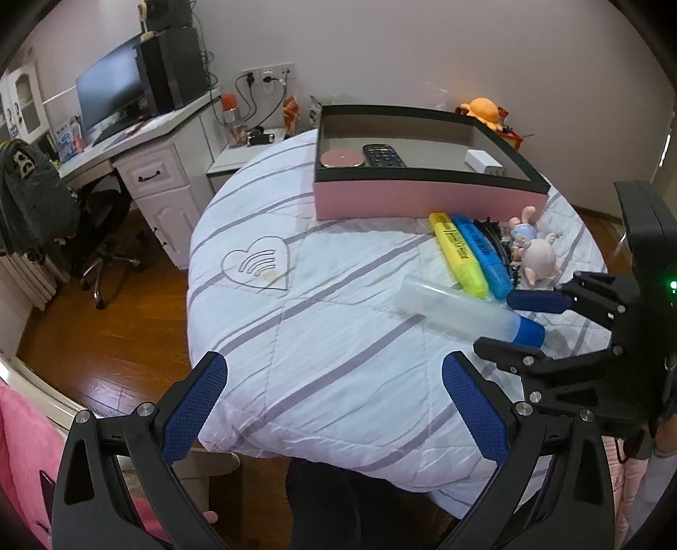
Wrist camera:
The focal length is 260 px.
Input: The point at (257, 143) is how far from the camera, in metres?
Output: 1.006 m
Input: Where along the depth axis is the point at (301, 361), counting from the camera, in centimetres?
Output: 16.9 cm
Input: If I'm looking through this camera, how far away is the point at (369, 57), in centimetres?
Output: 83.7 cm
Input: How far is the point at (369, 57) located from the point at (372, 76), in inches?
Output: 4.0 in
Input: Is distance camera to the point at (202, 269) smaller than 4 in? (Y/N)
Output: N
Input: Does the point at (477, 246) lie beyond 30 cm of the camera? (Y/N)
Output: N
